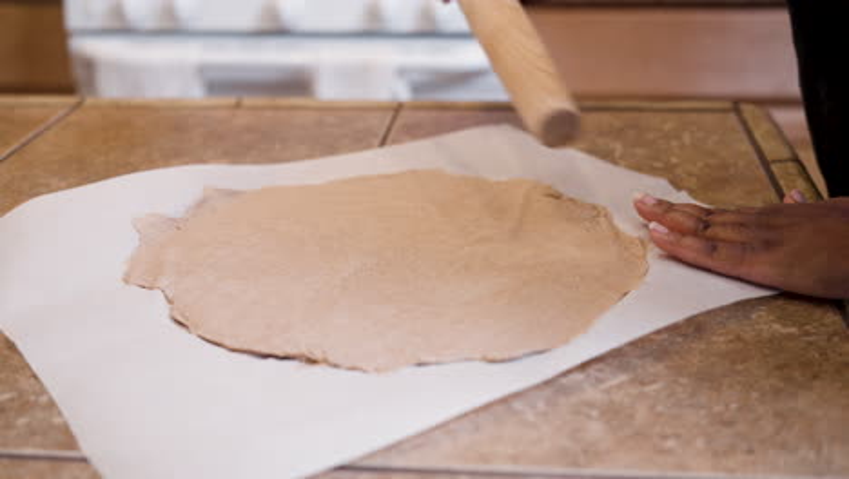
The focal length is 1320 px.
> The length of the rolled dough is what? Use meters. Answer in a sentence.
The actual length of the rolled dough is close to 0.320 m.
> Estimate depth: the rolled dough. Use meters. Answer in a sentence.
The z-distance from the camera to the rolled dough is 0.814 m.
